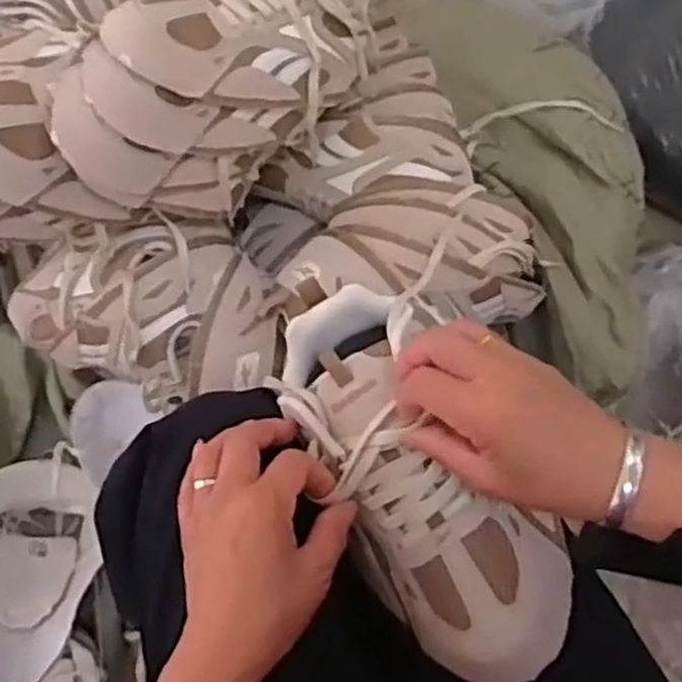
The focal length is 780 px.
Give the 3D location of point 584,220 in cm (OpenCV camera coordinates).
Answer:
(23.3, -11.6, 74.5)

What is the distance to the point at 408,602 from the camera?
467 mm

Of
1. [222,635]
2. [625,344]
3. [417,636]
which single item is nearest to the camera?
[222,635]

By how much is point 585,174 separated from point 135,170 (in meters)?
0.440

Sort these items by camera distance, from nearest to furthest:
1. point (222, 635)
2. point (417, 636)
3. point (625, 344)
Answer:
point (222, 635) → point (417, 636) → point (625, 344)

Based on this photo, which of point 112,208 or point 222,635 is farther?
point 112,208

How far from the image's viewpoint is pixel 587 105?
2.631ft

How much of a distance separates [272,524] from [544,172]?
501 mm

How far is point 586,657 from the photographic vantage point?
0.444 m

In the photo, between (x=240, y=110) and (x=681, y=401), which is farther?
(x=681, y=401)

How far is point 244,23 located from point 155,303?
228 millimetres

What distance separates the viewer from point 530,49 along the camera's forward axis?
0.837 meters

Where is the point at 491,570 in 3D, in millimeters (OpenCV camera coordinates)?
(84, 128, 442)

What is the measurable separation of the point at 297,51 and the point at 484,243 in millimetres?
211

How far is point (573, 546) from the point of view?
460 mm

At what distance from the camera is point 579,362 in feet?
2.334

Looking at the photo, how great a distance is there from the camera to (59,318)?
708 millimetres

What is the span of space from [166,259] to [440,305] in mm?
236

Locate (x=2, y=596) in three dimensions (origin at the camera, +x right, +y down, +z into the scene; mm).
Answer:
(-326, 246, 752)

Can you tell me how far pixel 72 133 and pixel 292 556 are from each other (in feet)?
1.110

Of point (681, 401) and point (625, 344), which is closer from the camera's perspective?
point (625, 344)

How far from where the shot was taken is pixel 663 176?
94.1cm

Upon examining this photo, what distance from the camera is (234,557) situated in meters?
0.397
